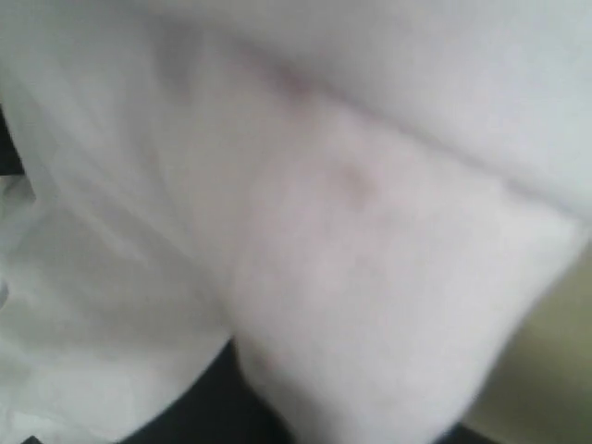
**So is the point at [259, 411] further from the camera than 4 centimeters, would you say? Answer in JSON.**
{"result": true}

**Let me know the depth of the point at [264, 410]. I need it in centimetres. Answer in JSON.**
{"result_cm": 6.8}

